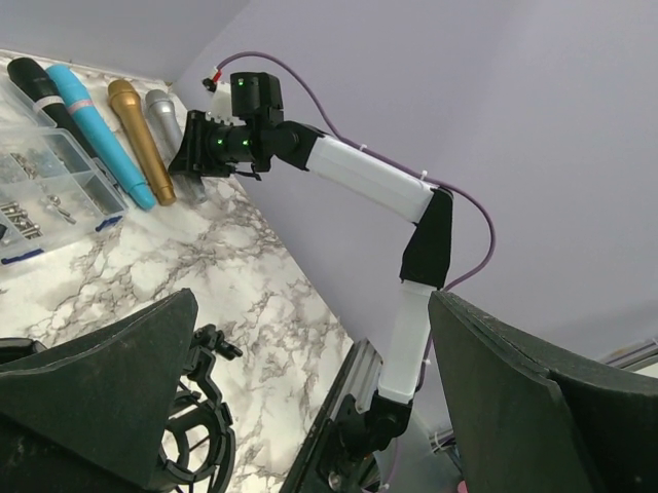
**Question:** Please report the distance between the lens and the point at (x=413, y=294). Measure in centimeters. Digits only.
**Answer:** 56.1

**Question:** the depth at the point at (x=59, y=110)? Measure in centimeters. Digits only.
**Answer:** 52.9

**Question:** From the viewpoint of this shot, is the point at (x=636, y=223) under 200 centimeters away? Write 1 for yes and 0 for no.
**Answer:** 1

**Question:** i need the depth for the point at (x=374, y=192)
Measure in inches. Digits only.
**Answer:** 21.4

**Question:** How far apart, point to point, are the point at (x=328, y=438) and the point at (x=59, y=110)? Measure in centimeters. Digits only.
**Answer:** 61.5

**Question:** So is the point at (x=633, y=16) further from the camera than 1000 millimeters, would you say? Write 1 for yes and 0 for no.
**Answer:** 0

